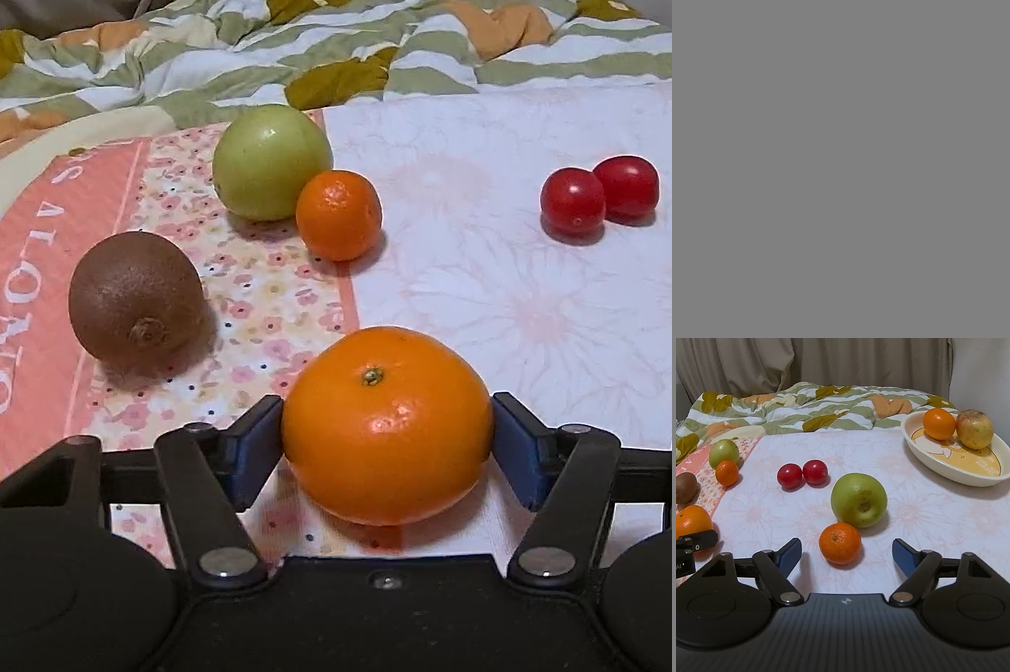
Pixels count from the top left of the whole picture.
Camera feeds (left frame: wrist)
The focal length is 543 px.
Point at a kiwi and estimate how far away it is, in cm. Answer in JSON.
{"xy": [137, 294], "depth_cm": 17.1}
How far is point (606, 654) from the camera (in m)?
0.044
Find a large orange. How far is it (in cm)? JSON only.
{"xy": [386, 424], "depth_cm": 12.2}
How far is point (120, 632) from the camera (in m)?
0.044
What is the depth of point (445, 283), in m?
0.216
